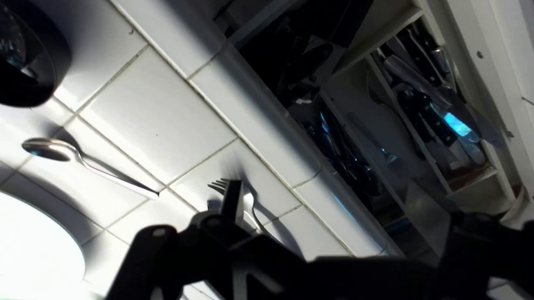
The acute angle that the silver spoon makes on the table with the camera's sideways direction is 44 deg.
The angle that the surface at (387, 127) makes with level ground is 8 deg.
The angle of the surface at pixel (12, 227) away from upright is 88 deg.
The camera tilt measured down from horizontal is 57 deg.
